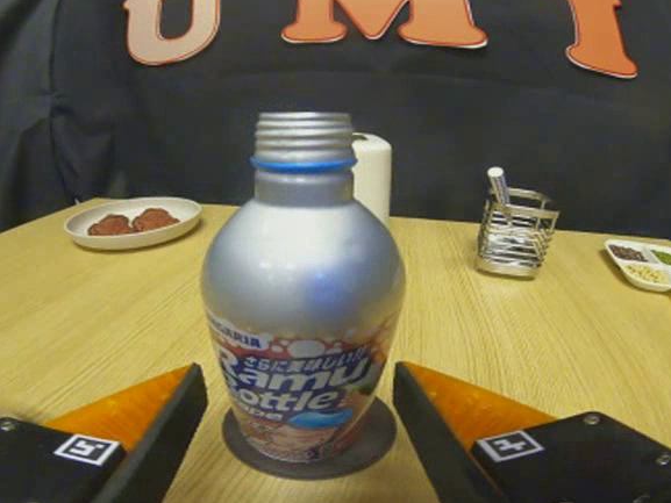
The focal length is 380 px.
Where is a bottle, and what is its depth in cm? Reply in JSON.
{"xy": [301, 297], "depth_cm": 10.6}
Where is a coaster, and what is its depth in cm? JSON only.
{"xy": [372, 445], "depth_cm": 17.3}
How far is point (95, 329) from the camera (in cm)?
29.9
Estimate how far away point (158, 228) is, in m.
0.509
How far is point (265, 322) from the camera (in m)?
0.109
